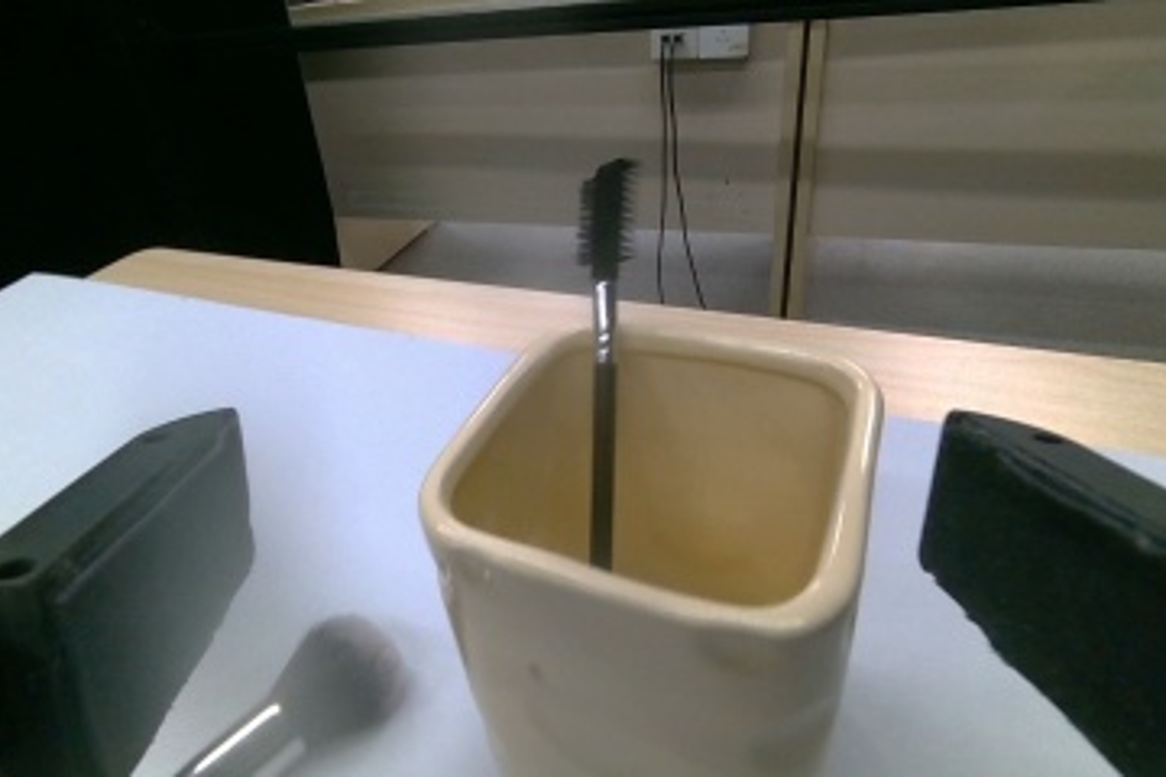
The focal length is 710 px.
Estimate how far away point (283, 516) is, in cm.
30.0
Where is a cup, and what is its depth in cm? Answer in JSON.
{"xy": [652, 548], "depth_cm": 21.3}
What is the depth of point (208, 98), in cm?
130.9
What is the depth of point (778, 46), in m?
1.217
